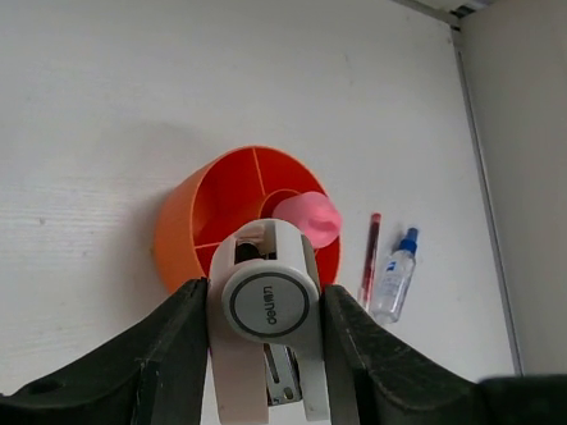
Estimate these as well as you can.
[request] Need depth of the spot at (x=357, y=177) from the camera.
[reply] It's about 62.1 cm away.
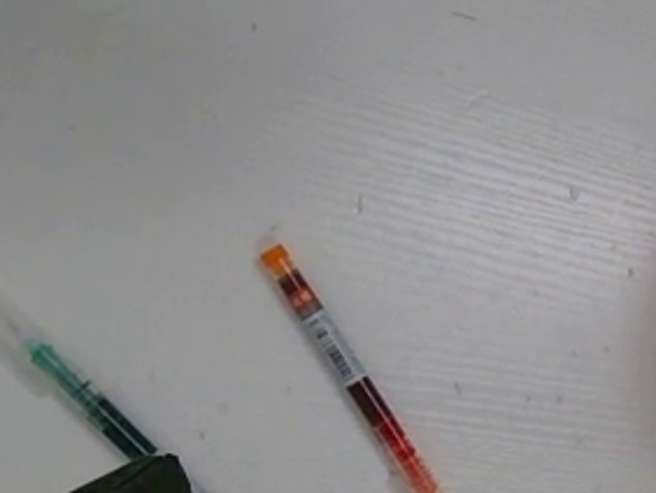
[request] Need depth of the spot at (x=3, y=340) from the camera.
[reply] It's about 33.4 cm away.
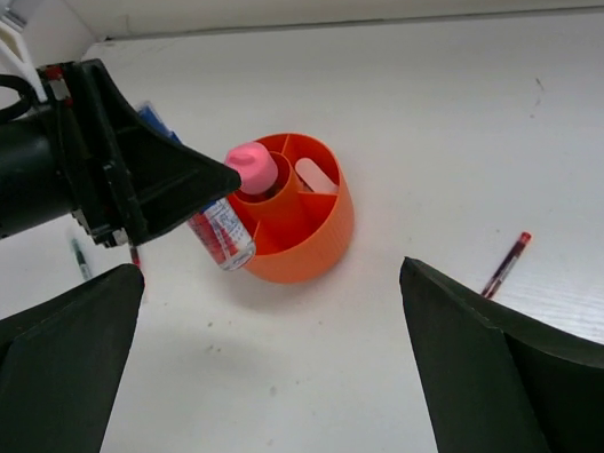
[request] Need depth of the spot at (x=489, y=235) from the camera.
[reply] It's about 46.5 cm away.
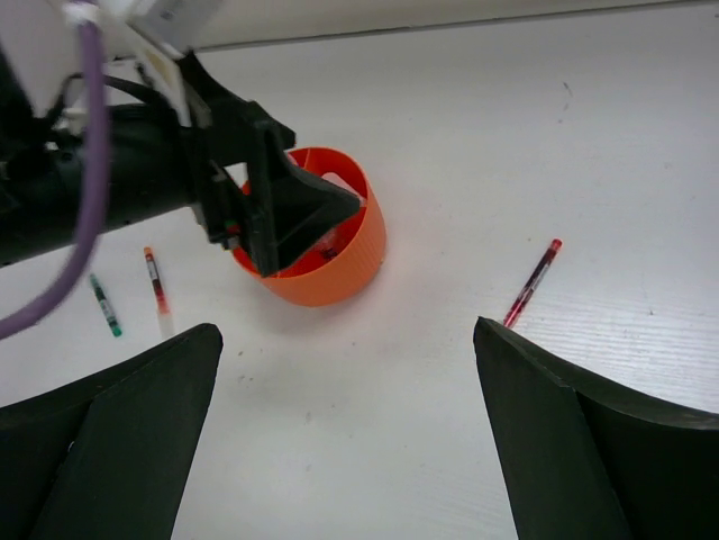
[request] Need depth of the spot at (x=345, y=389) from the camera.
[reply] It's about 43.0 cm away.
